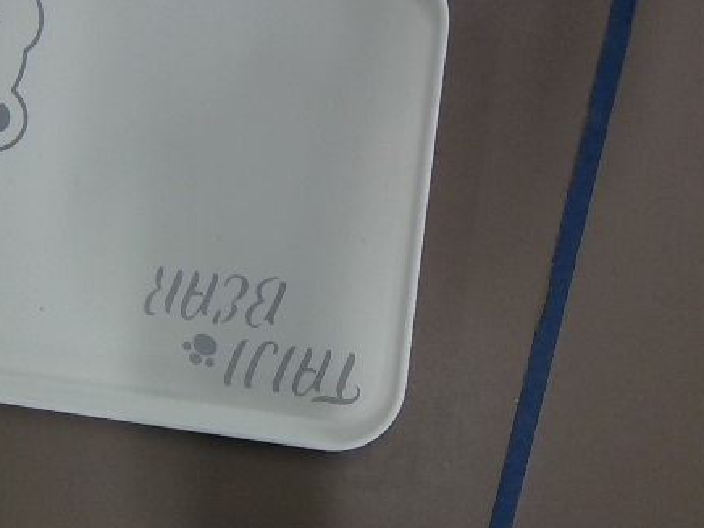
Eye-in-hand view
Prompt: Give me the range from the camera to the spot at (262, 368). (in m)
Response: 0.349 metres

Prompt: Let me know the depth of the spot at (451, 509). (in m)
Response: 0.356 metres

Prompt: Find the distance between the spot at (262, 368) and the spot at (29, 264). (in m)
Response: 0.121 metres

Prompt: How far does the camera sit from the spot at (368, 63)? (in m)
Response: 0.323 metres

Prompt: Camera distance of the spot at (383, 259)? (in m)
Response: 0.337 metres

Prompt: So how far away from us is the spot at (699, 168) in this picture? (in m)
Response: 0.326 metres

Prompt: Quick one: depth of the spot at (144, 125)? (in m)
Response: 0.333 metres

